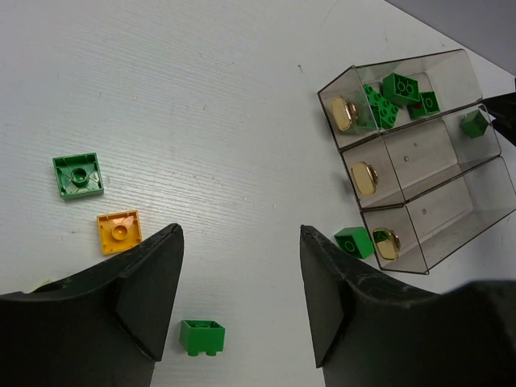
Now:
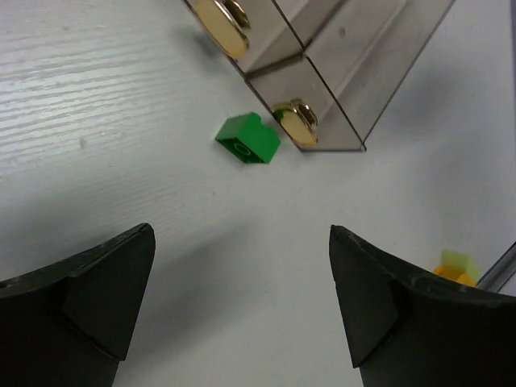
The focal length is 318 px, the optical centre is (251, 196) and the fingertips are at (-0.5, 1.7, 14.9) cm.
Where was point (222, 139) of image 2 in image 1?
[339, 236]
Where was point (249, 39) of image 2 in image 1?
[376, 189]
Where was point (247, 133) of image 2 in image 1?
[356, 237]
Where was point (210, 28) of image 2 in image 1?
[355, 177]
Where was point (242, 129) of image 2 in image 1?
[354, 233]
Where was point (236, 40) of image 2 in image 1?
[369, 186]
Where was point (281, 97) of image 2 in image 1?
[381, 226]
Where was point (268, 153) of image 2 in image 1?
[365, 253]
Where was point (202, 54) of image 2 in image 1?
[343, 190]
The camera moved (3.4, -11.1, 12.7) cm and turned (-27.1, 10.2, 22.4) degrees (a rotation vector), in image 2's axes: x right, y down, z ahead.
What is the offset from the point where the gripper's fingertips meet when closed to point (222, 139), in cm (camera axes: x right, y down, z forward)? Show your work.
Same point in image 1: (339, 236)
Lens distortion: small
Without the rotation = (339, 236) rotated by (27.1, -10.2, -22.4) degrees = (263, 57)
Disparity in y = 57 - 139 = -82 px
Pixels from centre = 57 - 196 = -139 px
Depth = (focal length × move down - pixels from centre × move ahead) / disparity = (318 × (-11.1) - (-139) × 12.7) / (-82) = (-3529.8 - (-1765.3)) / (-82) = -1764.5 / (-82) = 21.5 cm
Right of the camera = (x - centre x) × depth / focal length = (222 - 251) × 21.5 / 318 = -2.0 cm
Down from the camera = (y - centre y) × depth / focal length = (139 - 196) × 21.5 / 318 = -3.9 cm
From the fingertips = (right, down, depth) - fingertips = (-2.0, -3.9, 21.5) - (-0.5, 1.7, 14.9) = (-1.5, -5.6, 6.6) cm
Between the fingers? no
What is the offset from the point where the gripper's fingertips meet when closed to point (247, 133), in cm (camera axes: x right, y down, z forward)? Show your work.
Same point in image 1: (356, 237)
Lens distortion: small
Without the rotation = (356, 237) rotated by (27.1, -10.2, -22.4) degrees = (280, 52)
Disparity in y = 52 - 133 = -81 px
Pixels from centre = 52 - 196 = -144 px
Depth = (focal length × move down - pixels from centre × move ahead) / disparity = (318 × (-11.1) - (-144) × 12.7) / (-81) = (-3529.8 - (-1828.8)) / (-81) = -1701 / (-81) = 21.0 cm
Right of the camera = (x - centre x) × depth / focal length = (247 - 251) × 21.0 / 318 = -0.3 cm
Down from the camera = (y - centre y) × depth / focal length = (133 - 196) × 21.0 / 318 = -4.2 cm
From the fingertips = (right, down, depth) - fingertips = (-0.3, -4.2, 21.0) - (-0.5, 1.7, 14.9) = (0.2, -5.9, 6.1) cm
Between the fingers? no
